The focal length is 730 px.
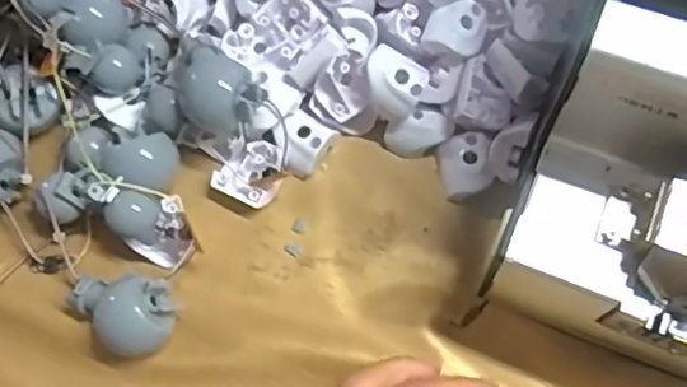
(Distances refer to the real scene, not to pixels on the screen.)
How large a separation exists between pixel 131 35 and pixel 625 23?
0.863 ft

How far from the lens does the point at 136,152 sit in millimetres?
364

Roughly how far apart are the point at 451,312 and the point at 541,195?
0.292ft

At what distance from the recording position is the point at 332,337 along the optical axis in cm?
35.1

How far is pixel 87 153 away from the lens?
0.376 metres

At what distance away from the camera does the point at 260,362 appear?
1.143ft

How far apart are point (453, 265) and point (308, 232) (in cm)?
7.5

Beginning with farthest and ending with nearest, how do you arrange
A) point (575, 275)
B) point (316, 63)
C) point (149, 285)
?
point (316, 63)
point (149, 285)
point (575, 275)

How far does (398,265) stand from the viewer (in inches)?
14.28

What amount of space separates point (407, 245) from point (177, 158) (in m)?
0.126

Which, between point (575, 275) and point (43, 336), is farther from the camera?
point (43, 336)

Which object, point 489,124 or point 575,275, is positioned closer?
point 575,275

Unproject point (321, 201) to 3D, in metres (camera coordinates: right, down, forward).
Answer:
(-0.012, 0.004, 0.379)

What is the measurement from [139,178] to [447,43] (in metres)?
0.168

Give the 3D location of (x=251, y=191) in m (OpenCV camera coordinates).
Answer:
(-0.047, -0.001, 0.371)

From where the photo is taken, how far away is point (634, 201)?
0.923 feet

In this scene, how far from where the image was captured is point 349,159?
1.272ft

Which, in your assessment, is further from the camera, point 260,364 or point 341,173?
point 341,173

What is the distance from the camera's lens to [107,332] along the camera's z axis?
1.097ft

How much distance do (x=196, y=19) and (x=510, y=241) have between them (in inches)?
8.56

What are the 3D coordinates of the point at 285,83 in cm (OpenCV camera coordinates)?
(-3.0, -5.7, 37.8)

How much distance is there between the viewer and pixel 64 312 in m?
0.363

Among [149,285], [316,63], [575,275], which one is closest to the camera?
[575,275]
